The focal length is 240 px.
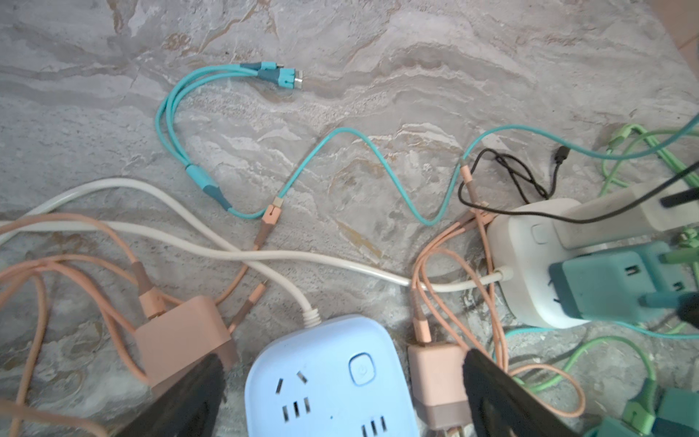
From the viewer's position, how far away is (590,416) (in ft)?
0.688

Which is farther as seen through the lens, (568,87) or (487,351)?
(568,87)

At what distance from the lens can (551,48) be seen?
325mm

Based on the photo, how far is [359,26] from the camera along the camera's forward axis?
27.1 cm

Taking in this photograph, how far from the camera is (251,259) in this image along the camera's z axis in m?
0.181

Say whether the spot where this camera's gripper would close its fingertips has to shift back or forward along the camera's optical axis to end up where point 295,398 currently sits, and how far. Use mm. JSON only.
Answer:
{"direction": "forward", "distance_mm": 52}

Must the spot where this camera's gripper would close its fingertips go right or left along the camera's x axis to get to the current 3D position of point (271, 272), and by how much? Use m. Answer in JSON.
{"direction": "left", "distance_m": 0.051}

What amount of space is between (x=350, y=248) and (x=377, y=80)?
6.69 inches

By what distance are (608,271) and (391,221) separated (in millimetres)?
150

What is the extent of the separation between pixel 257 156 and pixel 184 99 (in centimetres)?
7.8

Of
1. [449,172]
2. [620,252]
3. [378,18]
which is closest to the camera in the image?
[620,252]

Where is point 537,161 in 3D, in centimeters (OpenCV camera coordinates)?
(21.5, -6.4, 27.1)

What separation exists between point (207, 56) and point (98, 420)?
0.270 m

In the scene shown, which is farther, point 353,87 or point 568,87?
point 568,87

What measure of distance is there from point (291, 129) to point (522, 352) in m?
0.275

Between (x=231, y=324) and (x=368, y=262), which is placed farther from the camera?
(x=368, y=262)

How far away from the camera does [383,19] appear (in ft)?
0.920

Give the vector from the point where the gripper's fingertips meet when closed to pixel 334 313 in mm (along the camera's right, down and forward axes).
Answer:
(-7, 15, 97)

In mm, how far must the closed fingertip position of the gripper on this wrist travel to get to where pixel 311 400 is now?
73

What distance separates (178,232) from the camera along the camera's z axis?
0.185 m

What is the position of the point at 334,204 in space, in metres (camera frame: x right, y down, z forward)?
(-0.008, -0.015, 0.213)

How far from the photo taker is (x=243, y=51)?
235 mm

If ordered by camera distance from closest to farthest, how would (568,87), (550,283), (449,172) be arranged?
1. (550,283)
2. (449,172)
3. (568,87)

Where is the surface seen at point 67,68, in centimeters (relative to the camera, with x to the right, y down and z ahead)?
(-22.6, -11.9, 20.0)

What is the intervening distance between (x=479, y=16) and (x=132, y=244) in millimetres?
441

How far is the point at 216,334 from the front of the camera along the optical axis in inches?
5.90

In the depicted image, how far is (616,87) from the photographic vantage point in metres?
0.331
